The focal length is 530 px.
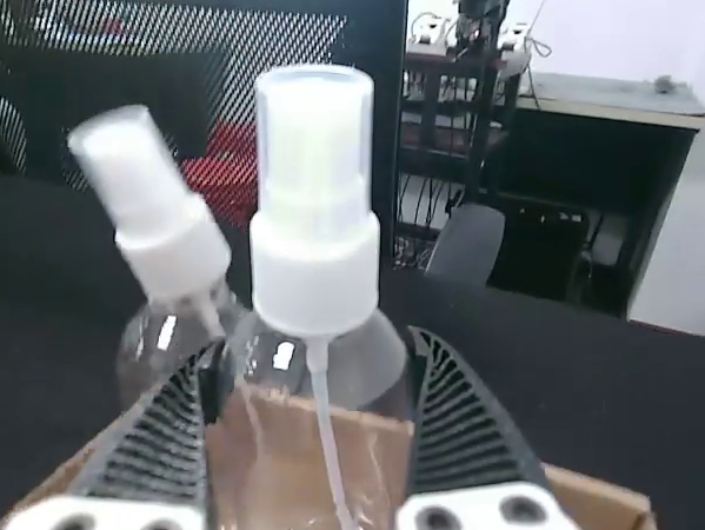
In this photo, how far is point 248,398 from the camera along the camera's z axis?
0.108 meters

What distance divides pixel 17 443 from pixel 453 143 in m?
1.086

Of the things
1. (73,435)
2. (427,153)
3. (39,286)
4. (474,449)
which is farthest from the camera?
(427,153)

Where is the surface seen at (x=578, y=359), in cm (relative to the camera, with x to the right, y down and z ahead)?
(11.5, 4.8, 27.7)

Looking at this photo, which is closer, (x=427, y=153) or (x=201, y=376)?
(x=201, y=376)

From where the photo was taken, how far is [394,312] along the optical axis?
0.297 m

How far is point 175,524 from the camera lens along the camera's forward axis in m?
0.074

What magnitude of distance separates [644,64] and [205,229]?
67.87 inches

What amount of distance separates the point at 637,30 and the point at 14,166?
1.572m

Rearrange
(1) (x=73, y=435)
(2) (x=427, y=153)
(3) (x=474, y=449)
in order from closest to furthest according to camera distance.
(3) (x=474, y=449)
(1) (x=73, y=435)
(2) (x=427, y=153)

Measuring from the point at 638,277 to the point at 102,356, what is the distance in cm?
160.8

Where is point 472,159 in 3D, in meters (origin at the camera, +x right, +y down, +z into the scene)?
(0.253, -0.223, 1.131)

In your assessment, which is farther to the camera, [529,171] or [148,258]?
[529,171]

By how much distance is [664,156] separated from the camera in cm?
141.2

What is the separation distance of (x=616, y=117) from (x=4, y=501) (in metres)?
1.451

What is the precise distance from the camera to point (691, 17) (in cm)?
140.8

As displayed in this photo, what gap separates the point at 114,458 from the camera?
0.289 feet

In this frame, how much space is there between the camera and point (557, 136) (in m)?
1.497

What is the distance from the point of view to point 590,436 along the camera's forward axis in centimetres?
23.2

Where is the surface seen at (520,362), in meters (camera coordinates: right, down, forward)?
(0.084, 0.049, 0.271)

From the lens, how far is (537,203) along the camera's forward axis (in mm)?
1531

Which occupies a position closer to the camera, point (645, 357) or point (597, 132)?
point (645, 357)

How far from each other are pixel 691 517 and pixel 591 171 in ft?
4.797
